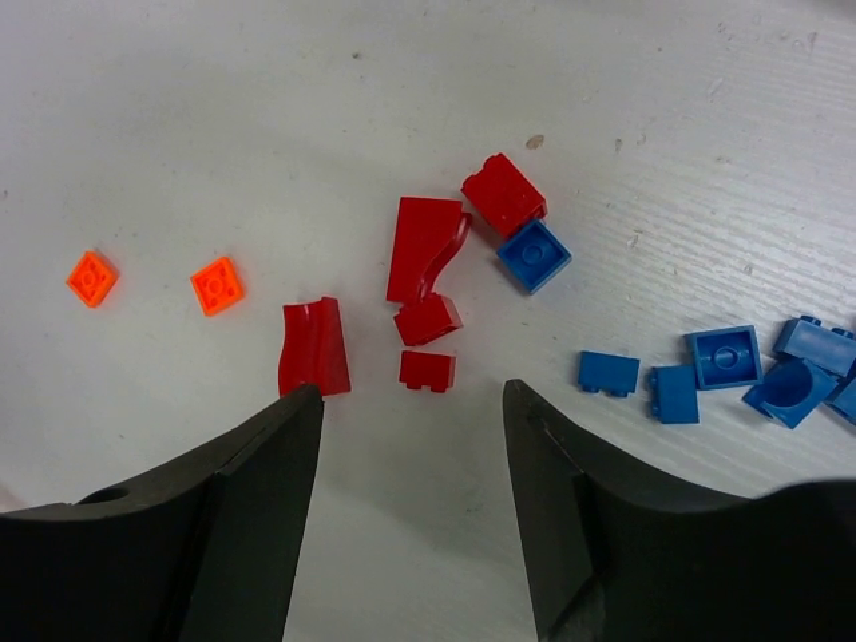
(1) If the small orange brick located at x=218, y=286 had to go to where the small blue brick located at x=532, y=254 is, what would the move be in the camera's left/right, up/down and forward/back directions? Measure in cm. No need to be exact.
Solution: Right by 11 cm; up by 1 cm; back by 3 cm.
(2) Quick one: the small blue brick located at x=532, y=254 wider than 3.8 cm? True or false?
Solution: False.
